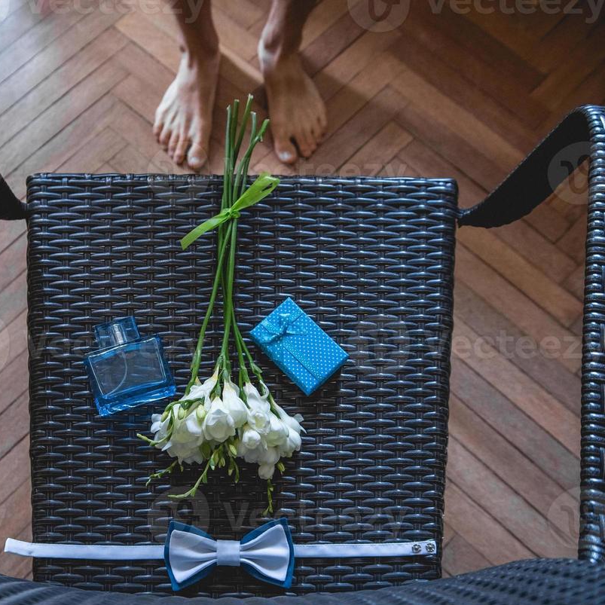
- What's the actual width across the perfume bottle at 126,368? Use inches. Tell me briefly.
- Roughly 3.1 inches.
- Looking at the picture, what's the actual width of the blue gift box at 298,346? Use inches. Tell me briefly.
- 2.2 inches, roughly.
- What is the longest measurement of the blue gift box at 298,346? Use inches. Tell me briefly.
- I make the blue gift box at 298,346 about 3.4 inches.
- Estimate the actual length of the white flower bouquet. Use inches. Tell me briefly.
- 14.5 inches, roughly.
